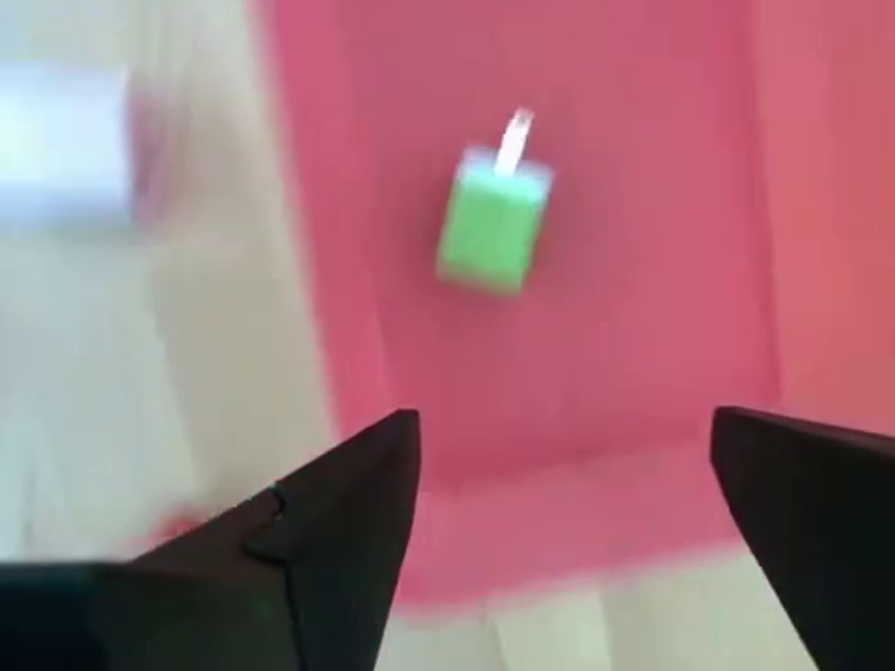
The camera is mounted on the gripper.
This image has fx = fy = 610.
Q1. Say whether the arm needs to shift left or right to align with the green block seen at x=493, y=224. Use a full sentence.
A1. The lateral correction needed for the green block seen at x=493, y=224 is to the left.

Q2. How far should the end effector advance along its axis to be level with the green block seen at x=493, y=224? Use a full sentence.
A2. The green block seen at x=493, y=224 lies ahead of the gripper tips, along the gripper axis, by 10.7 cm.

